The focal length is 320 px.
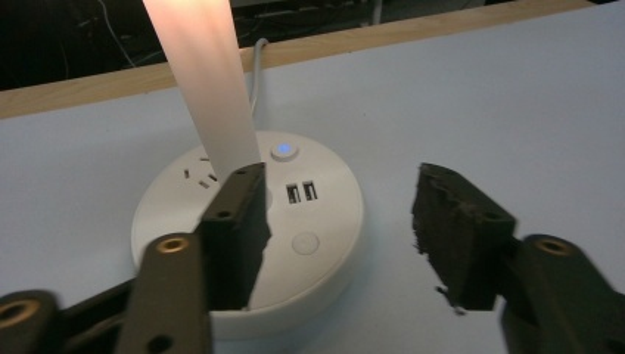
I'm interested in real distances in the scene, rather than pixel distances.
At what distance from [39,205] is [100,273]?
80 mm

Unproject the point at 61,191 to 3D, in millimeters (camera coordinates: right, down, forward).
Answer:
(-170, 9, 215)

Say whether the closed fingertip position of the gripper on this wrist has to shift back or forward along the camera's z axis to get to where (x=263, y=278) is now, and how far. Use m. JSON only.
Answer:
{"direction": "forward", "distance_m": 0.023}

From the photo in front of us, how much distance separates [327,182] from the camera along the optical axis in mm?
171

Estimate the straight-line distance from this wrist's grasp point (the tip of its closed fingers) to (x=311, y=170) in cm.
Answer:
6.6

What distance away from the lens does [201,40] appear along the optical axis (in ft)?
0.31

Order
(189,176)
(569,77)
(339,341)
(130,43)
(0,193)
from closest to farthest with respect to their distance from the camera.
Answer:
(339,341) < (189,176) < (0,193) < (569,77) < (130,43)

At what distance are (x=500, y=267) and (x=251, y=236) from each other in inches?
2.41

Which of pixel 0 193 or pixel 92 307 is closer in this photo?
pixel 92 307

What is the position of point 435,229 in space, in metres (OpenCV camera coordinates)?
(0.035, 0.015, 0.092)

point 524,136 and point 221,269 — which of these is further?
point 524,136

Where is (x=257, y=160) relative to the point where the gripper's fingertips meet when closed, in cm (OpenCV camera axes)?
(-3.1, -1.4, 1.1)

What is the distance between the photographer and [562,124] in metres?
0.24

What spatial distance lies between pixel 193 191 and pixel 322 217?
0.07m

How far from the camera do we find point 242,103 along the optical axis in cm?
11.4

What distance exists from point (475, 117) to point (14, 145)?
1.197 ft

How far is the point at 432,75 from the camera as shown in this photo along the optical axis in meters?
0.29

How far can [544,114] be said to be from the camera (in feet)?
0.82

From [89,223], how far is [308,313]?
15.0 centimetres

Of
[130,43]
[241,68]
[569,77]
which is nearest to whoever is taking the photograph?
[241,68]

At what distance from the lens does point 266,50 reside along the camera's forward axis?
1.192 ft

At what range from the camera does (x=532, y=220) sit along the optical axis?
0.608ft

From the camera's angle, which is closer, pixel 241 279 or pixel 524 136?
pixel 241 279

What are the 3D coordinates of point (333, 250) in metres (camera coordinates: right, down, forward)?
(0.010, 0.033, 0.144)

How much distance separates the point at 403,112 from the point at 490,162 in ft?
0.25

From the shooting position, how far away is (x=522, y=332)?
0.07 meters

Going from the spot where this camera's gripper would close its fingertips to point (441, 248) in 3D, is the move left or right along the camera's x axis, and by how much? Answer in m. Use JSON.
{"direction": "right", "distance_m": 0.026}
